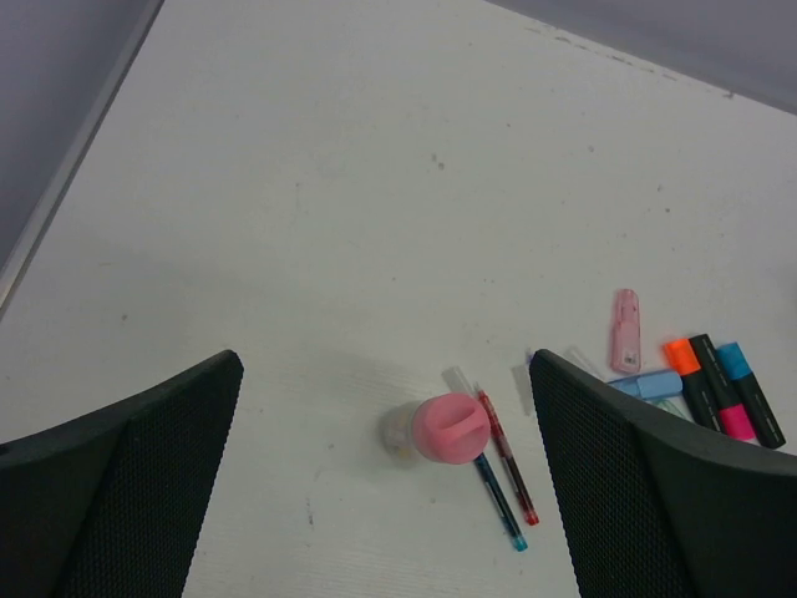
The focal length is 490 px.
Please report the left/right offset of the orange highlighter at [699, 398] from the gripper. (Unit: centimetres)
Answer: Around 29 centimetres right.
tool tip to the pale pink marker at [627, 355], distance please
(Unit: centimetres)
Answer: 38 centimetres, roughly.
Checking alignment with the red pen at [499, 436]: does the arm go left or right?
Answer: Going by the photo, right.
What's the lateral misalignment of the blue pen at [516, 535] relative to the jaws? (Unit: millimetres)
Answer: 97 millimetres right.
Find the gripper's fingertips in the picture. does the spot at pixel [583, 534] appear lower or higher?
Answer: In the picture, the spot at pixel [583, 534] appears lower than the gripper's fingertips.
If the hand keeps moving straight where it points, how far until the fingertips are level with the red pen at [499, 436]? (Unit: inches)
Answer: The red pen at [499, 436] is 4 inches ahead.
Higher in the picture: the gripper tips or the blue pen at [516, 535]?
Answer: In the picture, the gripper tips appear higher than the blue pen at [516, 535].
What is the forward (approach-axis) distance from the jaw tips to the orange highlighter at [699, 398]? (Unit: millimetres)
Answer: 153 millimetres.
